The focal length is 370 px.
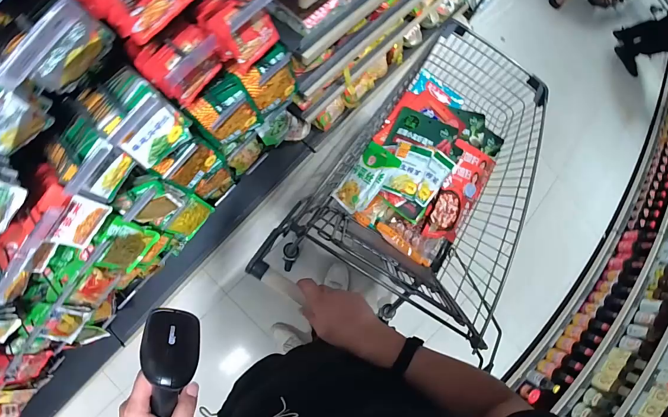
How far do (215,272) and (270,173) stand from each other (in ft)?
1.652

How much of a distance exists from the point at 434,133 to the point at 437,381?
72.7 cm

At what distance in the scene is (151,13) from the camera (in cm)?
39.4

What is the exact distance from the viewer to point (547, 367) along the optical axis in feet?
4.573

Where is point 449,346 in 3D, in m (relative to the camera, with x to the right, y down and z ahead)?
(0.546, 0.618, 1.522)

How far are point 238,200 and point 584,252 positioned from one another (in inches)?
72.28

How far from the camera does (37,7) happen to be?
0.862 ft

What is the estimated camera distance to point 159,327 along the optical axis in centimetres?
34.9

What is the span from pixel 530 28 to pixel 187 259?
2.337 metres

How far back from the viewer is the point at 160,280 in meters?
1.393

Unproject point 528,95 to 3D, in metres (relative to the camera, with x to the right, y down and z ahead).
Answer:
(0.615, -0.345, 0.976)

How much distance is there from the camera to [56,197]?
49.0 cm

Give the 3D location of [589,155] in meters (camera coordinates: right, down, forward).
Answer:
(1.517, -0.310, 1.737)

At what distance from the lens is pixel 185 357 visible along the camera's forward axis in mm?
336

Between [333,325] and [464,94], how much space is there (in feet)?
3.128

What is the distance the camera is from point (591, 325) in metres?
1.363

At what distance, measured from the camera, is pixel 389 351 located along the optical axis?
20.35 inches
